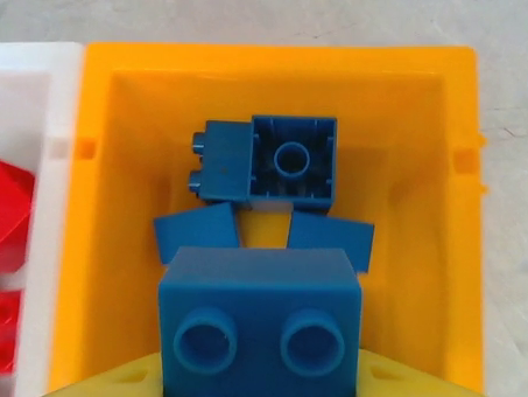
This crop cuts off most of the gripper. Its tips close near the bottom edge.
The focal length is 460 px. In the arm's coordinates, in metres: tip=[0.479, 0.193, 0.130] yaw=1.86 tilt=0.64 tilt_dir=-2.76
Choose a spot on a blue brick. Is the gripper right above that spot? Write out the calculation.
Blue brick: at (261, 362)
Where the gripper would land: (258, 377)
Offset right in the picture: about 0.002 m
Offset up in the picture: about 0.008 m
Picture right, in the arm's axes = (cos(yaw), sin(yaw)) = (cos(1.86), sin(1.86)) = (-0.285, 0.958)
Picture up, in the arm's axes = (-sin(yaw), cos(yaw)) = (-0.958, -0.285)
Move = offset right * picture right + offset up * picture up = 0.002 * (-0.285, 0.958) + 0.008 * (-0.958, -0.285) = (-0.008, 0.000) m
Goal = tip + move = (0.479, 0.193) + (-0.008, 0.000) = (0.471, 0.193) m
Distance to move = sqrt((-0.008)^2 + 0.000^2) = 0.008 m
Lined up (within 0.02 m)? 0.008 < 0.02, so yes
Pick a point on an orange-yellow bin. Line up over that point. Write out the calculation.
Orange-yellow bin: at (455, 216)
Where the gripper would land: (258, 377)
Offset right in the picture: about 0.054 m
Offset up in the picture: about 0.037 m
Picture right, in the arm's axes = (cos(yaw), sin(yaw)) = (cos(1.86), sin(1.86)) = (-0.285, 0.958)
Picture up, in the arm's axes = (-sin(yaw), cos(yaw)) = (-0.958, -0.285)
Move = offset right * picture right + offset up * picture up = 0.054 * (-0.285, 0.958) + 0.037 * (-0.958, -0.285) = (-0.051, 0.041) m
Goal = tip + move = (0.479, 0.193) + (-0.051, 0.041) = (0.428, 0.234) m
Distance to move = sqrt((-0.051)^2 + 0.041^2) = 0.065 m
Lined up before the move (within 0.02 m)? 0.065 >= 0.02, so no
